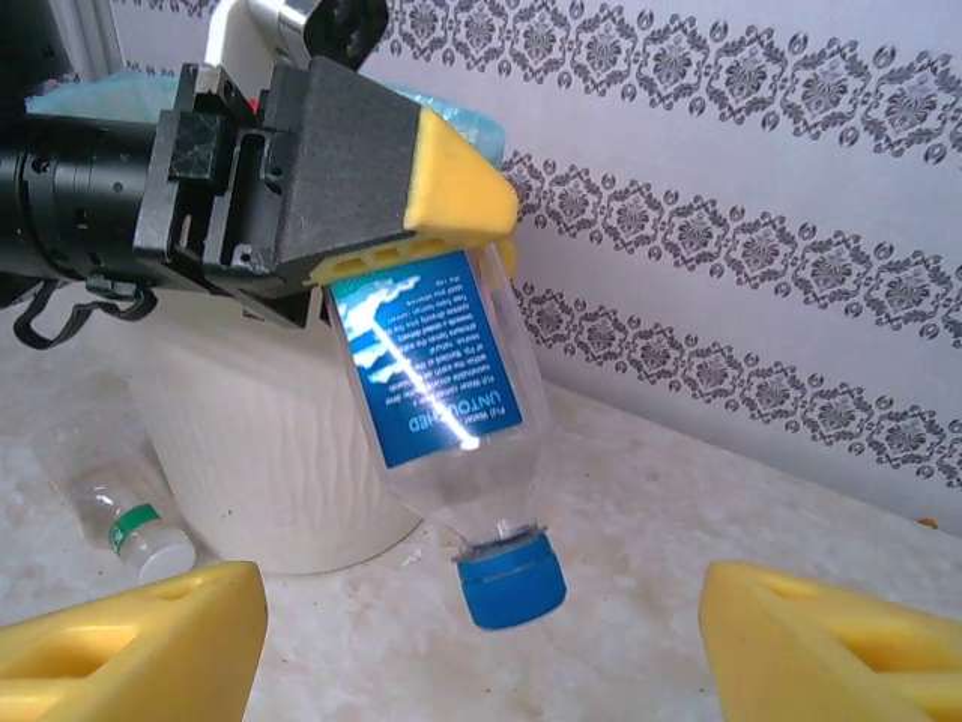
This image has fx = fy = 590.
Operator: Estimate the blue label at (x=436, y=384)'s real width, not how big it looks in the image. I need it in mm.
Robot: 39 millimeters
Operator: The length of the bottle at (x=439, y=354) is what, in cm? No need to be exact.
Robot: 11 centimeters
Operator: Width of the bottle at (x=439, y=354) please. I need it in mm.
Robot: 51 millimeters
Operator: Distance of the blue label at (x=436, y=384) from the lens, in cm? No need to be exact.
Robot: 16 centimeters
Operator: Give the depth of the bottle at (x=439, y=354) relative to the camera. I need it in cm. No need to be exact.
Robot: 17 centimeters
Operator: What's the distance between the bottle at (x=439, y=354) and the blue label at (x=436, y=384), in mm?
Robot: 8 millimeters
